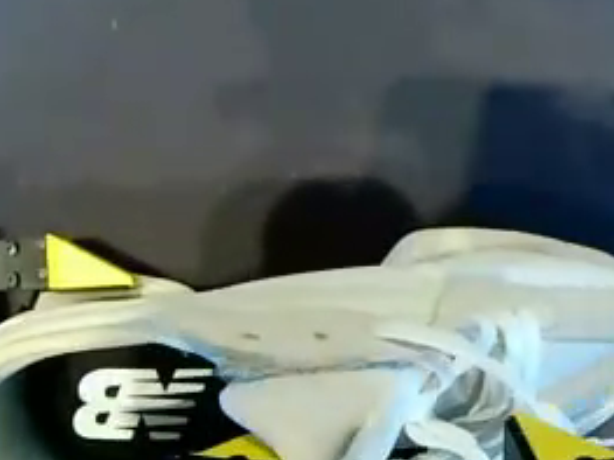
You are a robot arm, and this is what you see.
Point x=257, y=22 lies at roughly 222 mm from the camera.
The z-distance from the camera to point x=503, y=309 is 131 mm.
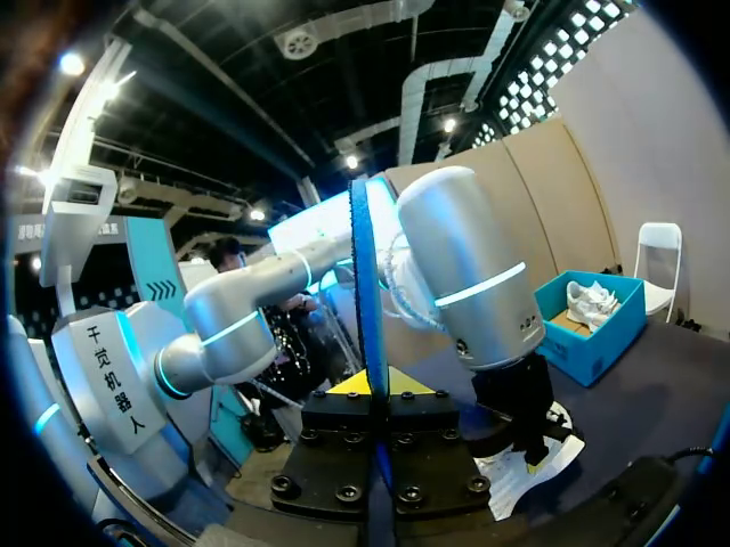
Point x=291, y=171 lies at roughly 4594 mm from the camera.
The z-distance from the camera to point x=270, y=194 is 5219 mm.
